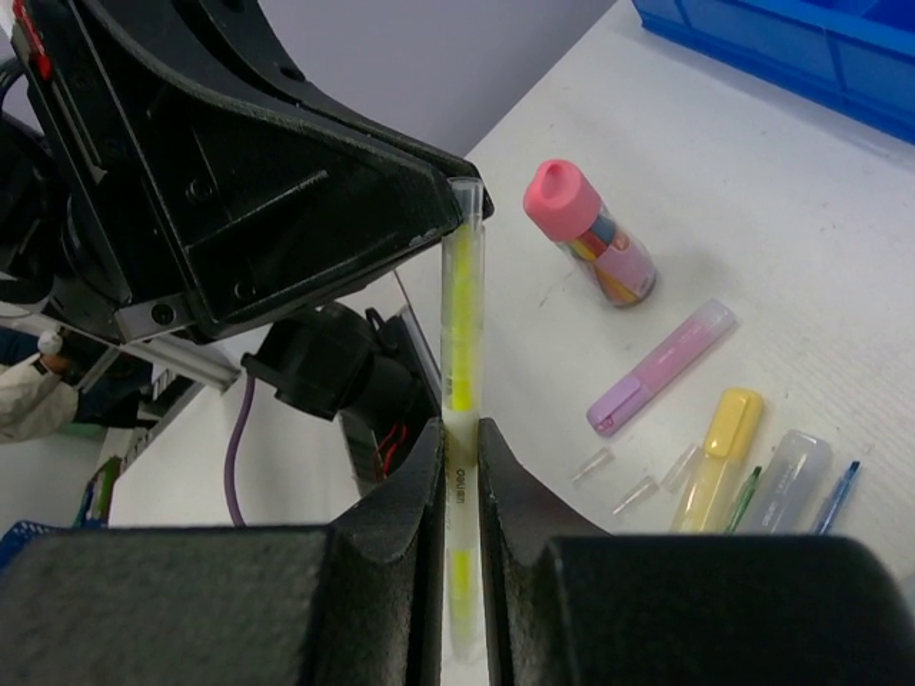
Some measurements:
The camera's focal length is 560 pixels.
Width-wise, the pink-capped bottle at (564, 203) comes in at 3.4 centimeters.
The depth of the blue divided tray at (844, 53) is 32.9 centimeters.
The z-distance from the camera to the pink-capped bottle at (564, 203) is 33.6 centimeters.
